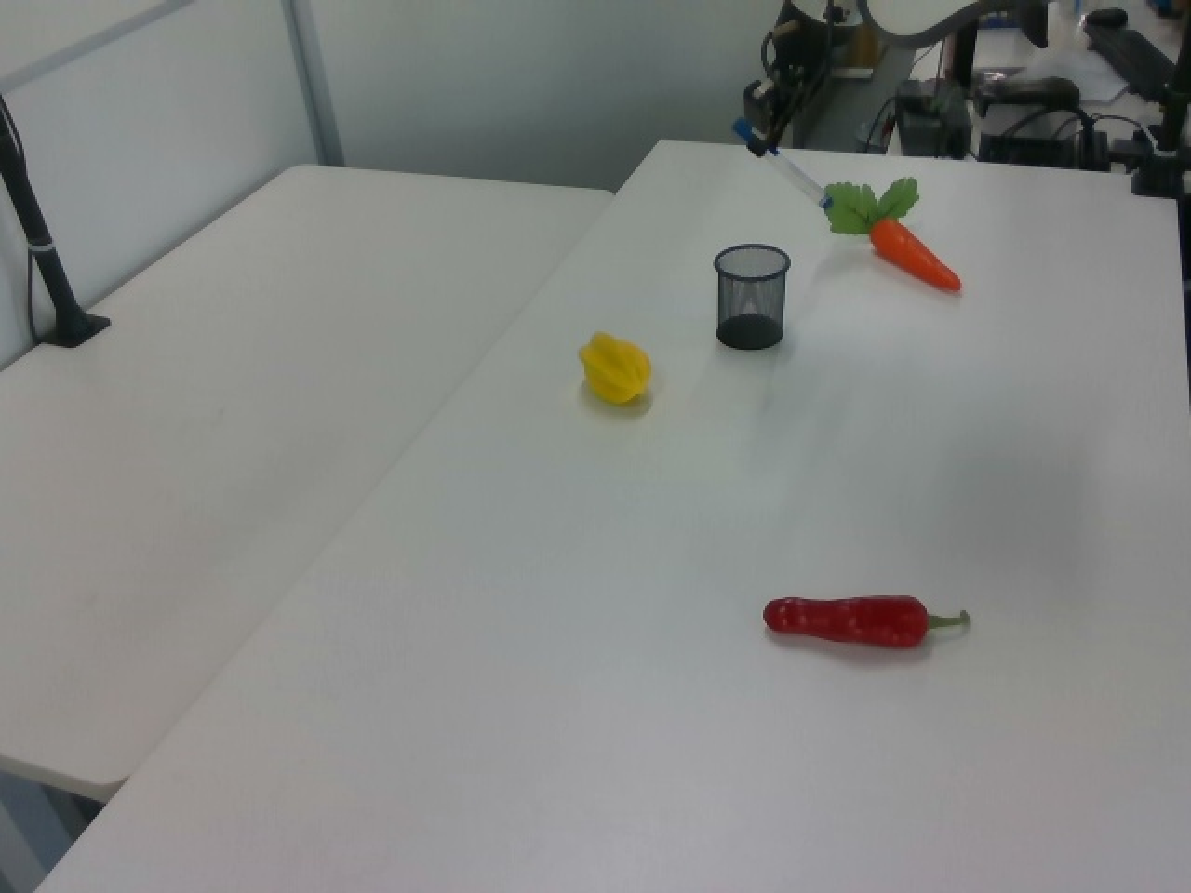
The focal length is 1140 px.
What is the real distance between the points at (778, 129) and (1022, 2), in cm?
35.2
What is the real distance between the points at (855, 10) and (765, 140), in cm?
18.4
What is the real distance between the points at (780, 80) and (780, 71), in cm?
0.9
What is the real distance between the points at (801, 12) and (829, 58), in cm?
5.2
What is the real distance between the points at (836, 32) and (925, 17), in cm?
17.0
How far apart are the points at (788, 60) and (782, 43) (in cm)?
1.7
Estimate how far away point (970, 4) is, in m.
0.922
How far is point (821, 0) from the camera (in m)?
1.063
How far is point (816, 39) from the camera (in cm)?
110.0
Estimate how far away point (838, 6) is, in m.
1.063
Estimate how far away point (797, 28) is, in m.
1.101
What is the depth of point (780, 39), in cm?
112.2
